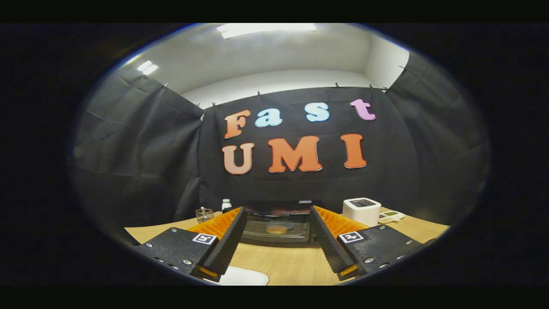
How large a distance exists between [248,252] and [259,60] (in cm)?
268.5

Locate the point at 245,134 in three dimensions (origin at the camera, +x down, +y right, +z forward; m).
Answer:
(-0.242, -0.257, 1.096)

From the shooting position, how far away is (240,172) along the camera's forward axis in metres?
1.045

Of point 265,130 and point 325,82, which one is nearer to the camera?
point 265,130

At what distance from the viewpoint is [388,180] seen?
0.758m

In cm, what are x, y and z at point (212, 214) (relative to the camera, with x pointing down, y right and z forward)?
(33.3, -35.2, 64.2)

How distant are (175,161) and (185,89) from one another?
236.8cm

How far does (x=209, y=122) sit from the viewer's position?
119.4cm

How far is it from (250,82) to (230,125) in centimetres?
143.7

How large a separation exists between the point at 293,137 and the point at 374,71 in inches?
88.47

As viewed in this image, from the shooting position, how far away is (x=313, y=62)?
1.802m

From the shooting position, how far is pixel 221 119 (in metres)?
1.179

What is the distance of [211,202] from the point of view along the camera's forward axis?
103.2 centimetres

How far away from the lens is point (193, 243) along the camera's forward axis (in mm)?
61

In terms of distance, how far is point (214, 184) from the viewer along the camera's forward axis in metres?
1.072

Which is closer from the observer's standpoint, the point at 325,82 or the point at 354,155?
the point at 354,155

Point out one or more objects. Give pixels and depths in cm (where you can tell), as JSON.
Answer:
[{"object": "toaster oven", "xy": [276, 225]}, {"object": "clear cup", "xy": [205, 213]}, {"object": "small bottle", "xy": [226, 205], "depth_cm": 62.4}, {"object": "white box-shaped appliance", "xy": [361, 210], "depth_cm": 42.7}, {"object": "wooden table", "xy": [291, 262], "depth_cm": 31.1}]

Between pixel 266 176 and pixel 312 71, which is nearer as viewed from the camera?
pixel 266 176
